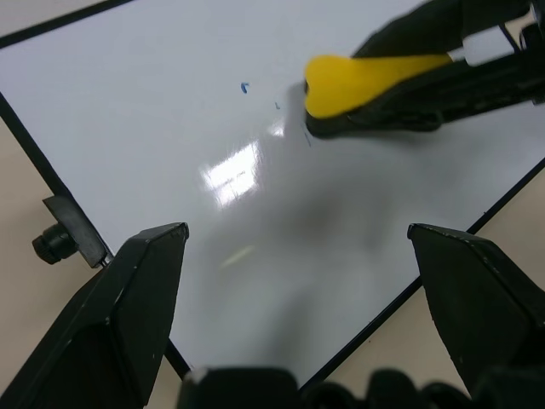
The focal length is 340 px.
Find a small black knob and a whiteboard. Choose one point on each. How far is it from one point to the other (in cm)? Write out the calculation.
Small black knob: pixel (54, 246), depth ≈ 12.4 cm
Whiteboard: pixel (129, 97), depth ≈ 14.8 cm
Difference across the image ≈ 6.6 cm
Depth difference = 14.8 − 12.4 = 2.4 cm
Distance = √(difference across the image² + depth difference²) = √(6.6² + 2.4²) = 7.0 cm
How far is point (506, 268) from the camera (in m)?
0.069
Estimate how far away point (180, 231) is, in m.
0.099
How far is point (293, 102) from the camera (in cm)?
17.0
